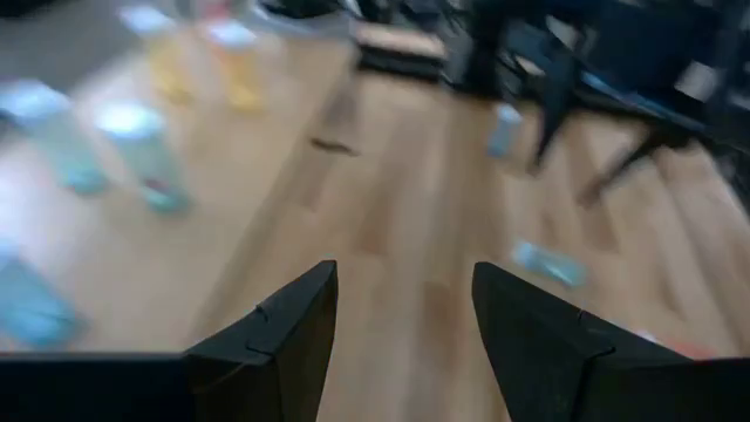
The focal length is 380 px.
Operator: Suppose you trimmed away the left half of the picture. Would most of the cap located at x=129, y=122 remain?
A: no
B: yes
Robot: A
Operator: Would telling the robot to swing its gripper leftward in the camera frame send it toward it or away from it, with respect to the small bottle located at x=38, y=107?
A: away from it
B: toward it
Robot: B
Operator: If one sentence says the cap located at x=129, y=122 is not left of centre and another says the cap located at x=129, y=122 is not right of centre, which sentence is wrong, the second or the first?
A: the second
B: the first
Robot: B
